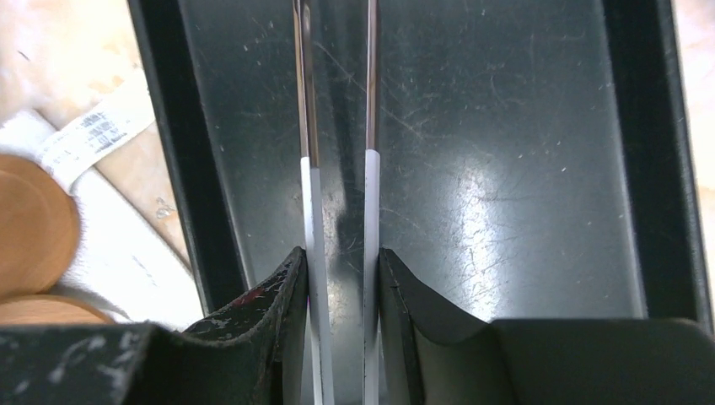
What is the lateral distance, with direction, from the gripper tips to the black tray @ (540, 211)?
Estimate: 0.100 m right.
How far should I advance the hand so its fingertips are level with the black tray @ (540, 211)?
0.040 m or so.
